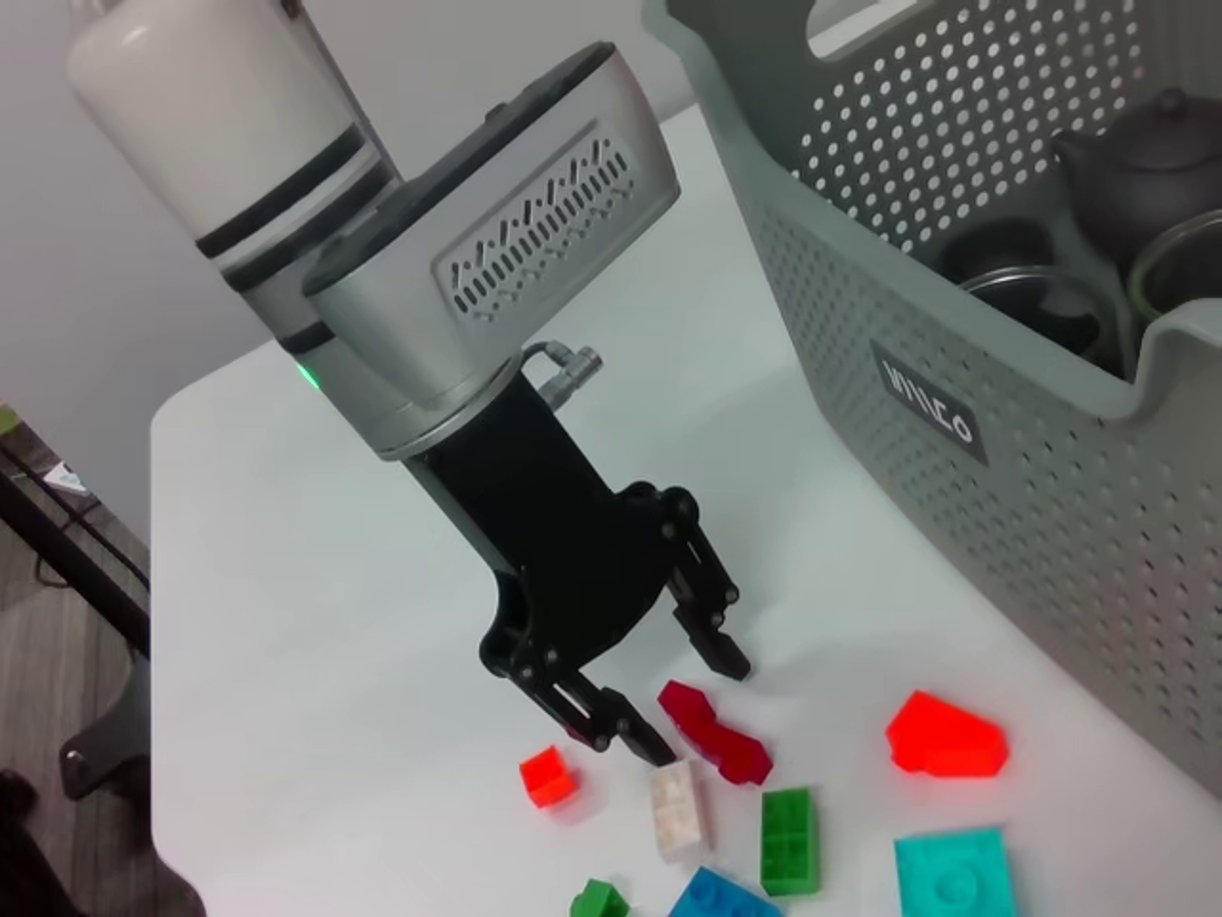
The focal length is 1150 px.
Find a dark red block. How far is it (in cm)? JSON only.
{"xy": [716, 730], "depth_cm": 40.0}
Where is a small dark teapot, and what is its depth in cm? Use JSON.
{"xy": [1146, 155], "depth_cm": 48.7}
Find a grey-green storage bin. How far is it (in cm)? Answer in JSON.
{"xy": [993, 440], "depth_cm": 31.7}
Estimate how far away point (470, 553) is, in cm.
54.2
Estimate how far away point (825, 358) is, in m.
0.435
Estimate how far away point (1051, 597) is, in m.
0.342
